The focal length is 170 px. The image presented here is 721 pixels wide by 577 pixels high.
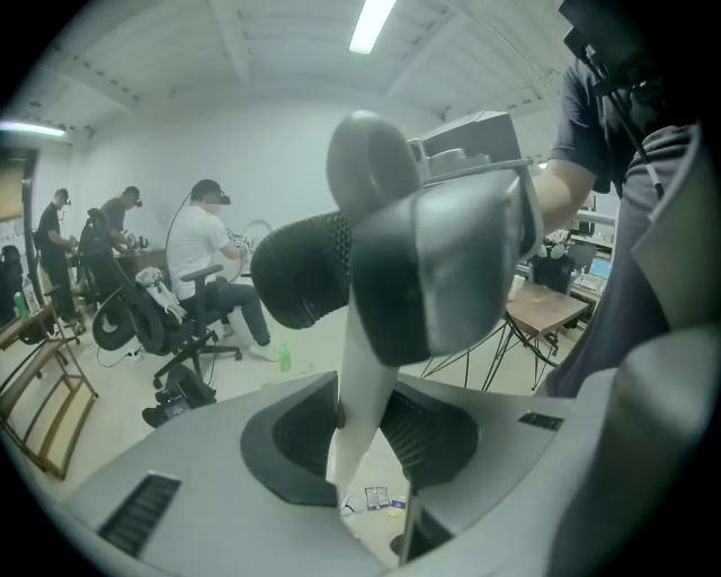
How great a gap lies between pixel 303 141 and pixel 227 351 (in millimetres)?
2112

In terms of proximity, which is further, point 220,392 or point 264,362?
point 264,362

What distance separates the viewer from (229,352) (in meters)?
1.117

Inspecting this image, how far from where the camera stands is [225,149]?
1254mm

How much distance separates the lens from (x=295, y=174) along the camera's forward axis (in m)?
1.550

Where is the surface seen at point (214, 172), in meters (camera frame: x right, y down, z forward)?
(-1.478, -1.164, 1.301)

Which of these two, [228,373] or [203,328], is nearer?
[203,328]

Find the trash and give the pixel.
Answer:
(376, 498)

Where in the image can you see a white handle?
(357, 413)

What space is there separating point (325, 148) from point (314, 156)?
0.145 meters

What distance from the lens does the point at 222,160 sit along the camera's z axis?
4.214ft

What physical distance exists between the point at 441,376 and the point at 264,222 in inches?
76.36

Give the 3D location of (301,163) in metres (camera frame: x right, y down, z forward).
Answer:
(-0.556, -1.248, 1.530)

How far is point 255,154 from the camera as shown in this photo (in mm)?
1372

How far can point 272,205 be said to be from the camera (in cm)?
158.8

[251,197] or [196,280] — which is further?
[251,197]

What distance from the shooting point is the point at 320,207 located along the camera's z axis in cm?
172.4

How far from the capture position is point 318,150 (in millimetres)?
1523

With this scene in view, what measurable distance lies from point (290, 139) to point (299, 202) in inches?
28.09
